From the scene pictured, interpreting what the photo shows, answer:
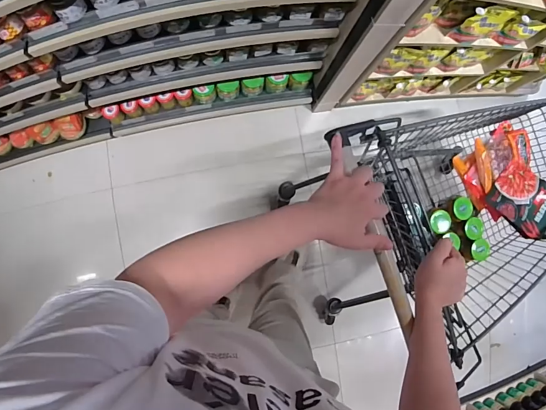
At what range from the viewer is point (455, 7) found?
839mm

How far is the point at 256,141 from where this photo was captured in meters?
1.506

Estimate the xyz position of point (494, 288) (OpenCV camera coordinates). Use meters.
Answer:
(0.550, 0.196, 0.821)

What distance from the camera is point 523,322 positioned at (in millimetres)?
1548

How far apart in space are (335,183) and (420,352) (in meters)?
0.283

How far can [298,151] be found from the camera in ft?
5.065

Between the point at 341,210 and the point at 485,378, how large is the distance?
60.33 inches

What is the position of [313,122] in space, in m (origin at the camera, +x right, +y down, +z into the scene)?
(0.167, -0.341, 1.553)

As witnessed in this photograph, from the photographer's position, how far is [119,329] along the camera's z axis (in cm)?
25.7

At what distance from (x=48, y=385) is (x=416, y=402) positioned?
1.520 feet

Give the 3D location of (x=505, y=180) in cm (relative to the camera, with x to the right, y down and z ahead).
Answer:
(68.9, -8.6, 98.9)

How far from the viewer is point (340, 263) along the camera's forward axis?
143.2cm

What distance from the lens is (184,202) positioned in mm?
1461

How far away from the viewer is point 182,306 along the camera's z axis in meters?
0.379

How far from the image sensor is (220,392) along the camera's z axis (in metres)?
0.252
